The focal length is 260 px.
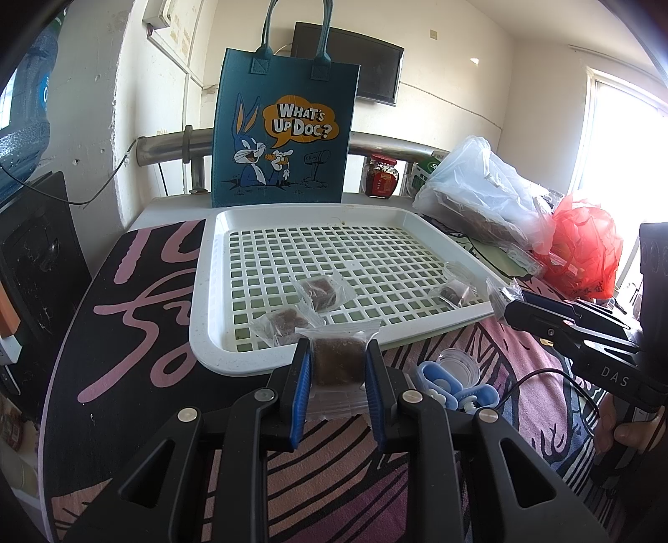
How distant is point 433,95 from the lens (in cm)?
147.5

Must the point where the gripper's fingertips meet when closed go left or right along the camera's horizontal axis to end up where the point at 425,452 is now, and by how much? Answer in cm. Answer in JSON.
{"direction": "right", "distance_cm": 2.3}

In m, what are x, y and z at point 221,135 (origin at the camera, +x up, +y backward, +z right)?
(0.245, -0.351, -0.192)

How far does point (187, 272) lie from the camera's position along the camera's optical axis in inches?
9.58

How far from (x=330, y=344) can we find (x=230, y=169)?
1.325 ft

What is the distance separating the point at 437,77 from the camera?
4.551 feet

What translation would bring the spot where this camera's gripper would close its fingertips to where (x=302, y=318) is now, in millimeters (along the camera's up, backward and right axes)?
(8, -49, -23)

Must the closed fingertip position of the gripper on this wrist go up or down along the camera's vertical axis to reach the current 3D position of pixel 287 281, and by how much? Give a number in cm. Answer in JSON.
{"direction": "up", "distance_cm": 3.4}

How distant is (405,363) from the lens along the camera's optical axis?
193mm

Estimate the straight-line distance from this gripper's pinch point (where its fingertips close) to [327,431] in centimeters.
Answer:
5.9

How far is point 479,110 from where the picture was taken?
1644 millimetres

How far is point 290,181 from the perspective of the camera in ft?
1.48

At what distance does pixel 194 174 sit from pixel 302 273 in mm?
393

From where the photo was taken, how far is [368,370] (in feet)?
0.32

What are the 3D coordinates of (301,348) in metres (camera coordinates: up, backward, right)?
(-0.029, -0.104, -0.014)

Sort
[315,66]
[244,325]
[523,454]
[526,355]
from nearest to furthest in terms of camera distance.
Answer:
[523,454] < [244,325] < [526,355] < [315,66]

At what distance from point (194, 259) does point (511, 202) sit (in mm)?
560

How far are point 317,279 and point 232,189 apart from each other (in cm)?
30.7

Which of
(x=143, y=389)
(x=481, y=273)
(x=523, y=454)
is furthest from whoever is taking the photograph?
(x=481, y=273)

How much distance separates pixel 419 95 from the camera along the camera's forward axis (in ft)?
4.78

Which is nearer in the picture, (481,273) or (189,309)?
(189,309)

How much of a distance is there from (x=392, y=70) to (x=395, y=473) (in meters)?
1.89

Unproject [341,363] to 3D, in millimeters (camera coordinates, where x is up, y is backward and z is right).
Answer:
(-37, -111, 3)

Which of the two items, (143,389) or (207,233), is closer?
(143,389)

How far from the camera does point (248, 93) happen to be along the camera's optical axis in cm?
33.3

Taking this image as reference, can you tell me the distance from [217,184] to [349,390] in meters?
0.42

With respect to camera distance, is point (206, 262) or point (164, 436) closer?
point (164, 436)
